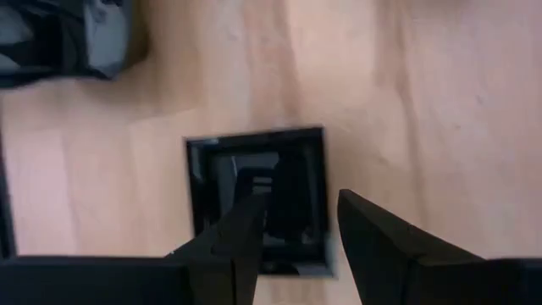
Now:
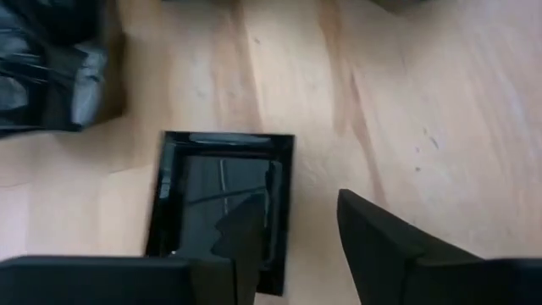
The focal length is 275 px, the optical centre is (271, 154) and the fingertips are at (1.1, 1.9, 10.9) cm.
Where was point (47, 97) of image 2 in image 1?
[62, 36]
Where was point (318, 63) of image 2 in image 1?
[363, 4]
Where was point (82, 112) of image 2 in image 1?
[102, 55]
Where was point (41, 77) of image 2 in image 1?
[45, 9]
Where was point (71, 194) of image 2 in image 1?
[103, 141]
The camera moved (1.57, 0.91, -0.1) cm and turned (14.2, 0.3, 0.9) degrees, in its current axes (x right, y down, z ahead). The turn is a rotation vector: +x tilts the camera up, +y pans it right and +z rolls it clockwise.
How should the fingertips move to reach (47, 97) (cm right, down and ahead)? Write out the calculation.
Same point in image 1: (62, 36)
Lens distortion: small
With the camera's turn undone = (62, 36) rotated by (-14.2, -0.3, -0.9) degrees = (73, 113)
Parallax in x = 73 − 47 = 26 px
Pixels from centre = 73 − 271 = -198 px
Depth = (focal length × move right − pixels from centre × move ahead) / parallax = (275 × 1.57 − (-198) × (-0.1)) / 26 = (431.75 − 19.8) / 26 = 411.95 / 26 = 15.8 cm
Right of the camera = (x − centre x) × depth / focal length = (47 − 271) × 15.8 / 275 = -12.9 cm
Down from the camera = (y − centre y) × depth / focal length = (97 − 154) × 15.8 / 275 = -3.3 cm
From the fingertips = (right, down, depth) − fingertips = (-12.9, -3.3, 15.8) − (1.1, 1.9, 10.9) = (-14.0, -5.2, 4.9) cm
Would closing now pinch that exact spot? no
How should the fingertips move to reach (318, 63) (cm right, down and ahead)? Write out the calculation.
Same point in image 1: (363, 4)
Lens distortion: small
With the camera's turn undone = (363, 4) rotated by (-14.2, -0.3, -0.9) degrees = (351, 82)
Parallax in x = 351 − 318 = 33 px
Pixels from centre = 351 − 271 = 80 px
Depth = (focal length × move right − pixels from centre × move ahead) / parallax = (275 × 1.57 − 80 × (-0.1)) / 33 = (431.75 − (-8)) / 33 = 439.75 / 33 = 13.3 cm
Right of the camera = (x − centre x) × depth / focal length = (318 − 271) × 13.3 / 275 = 2.3 cm
Down from the camera = (y − centre y) × depth / focal length = (63 − 154) × 13.3 / 275 = -4.4 cm
From the fingertips = (right, down, depth) − fingertips = (2.3, -4.4, 13.3) − (1.1, 1.9, 10.9) = (1.2, -6.3, 2.4) cm
Would closing now pinch that exact spot? no
